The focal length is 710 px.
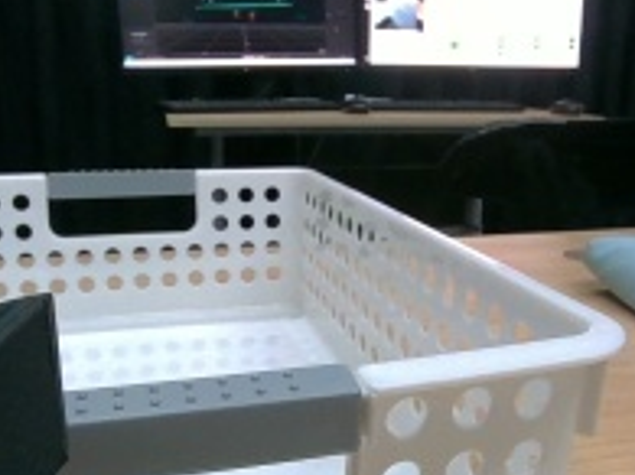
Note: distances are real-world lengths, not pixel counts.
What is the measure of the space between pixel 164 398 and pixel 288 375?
24 mm

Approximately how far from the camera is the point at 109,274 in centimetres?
38.9

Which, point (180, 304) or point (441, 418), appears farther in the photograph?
point (180, 304)

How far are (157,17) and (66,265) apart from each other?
1.513 m

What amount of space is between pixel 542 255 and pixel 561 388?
0.425 m

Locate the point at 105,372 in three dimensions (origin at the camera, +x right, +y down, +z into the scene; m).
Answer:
(-0.100, 0.064, 0.331)

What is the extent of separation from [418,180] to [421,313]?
1.856 m

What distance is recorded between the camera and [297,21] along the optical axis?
6.113ft

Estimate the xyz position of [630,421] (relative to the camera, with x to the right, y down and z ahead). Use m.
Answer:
(0.129, 0.076, 0.287)

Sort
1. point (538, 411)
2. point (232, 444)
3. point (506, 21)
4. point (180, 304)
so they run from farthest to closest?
point (506, 21) > point (180, 304) > point (538, 411) > point (232, 444)

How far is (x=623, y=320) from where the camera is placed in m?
0.405

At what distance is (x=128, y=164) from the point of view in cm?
216.5

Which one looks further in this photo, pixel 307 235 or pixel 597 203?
pixel 597 203

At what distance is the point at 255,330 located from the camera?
390mm

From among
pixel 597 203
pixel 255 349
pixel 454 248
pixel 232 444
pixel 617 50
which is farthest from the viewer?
pixel 617 50

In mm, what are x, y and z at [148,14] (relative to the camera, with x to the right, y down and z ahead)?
(-417, -548, 1756)

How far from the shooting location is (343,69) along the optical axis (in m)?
1.951

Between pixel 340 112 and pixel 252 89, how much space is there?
442mm

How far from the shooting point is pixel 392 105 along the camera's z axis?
1829mm

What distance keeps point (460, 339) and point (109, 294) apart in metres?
0.230

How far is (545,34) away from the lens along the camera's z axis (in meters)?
1.986

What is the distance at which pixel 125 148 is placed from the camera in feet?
7.065

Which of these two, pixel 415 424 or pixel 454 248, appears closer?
pixel 415 424
